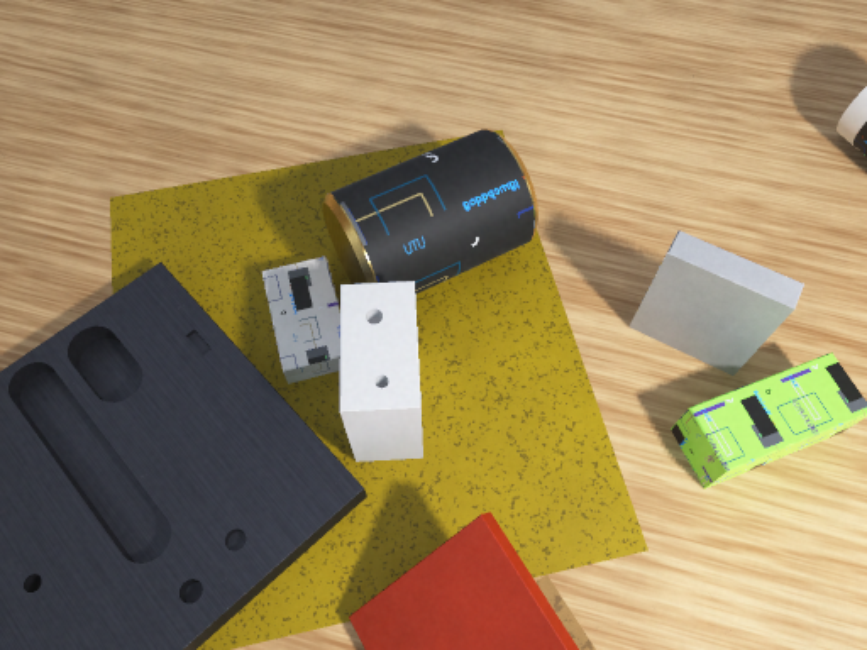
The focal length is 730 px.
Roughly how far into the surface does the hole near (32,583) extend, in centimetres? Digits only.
1.4
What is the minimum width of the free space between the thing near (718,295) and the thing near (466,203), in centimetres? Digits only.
7.3
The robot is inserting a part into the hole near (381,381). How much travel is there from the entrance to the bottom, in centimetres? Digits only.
0.8
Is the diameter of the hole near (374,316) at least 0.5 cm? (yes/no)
Yes
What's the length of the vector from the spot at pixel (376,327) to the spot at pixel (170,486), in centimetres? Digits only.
14.1
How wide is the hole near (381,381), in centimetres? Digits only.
0.7
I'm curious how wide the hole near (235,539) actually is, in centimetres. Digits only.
1.1
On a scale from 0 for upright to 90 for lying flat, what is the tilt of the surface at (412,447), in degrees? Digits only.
0
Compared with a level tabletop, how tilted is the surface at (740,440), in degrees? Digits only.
0
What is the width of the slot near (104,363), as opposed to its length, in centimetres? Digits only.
2.8
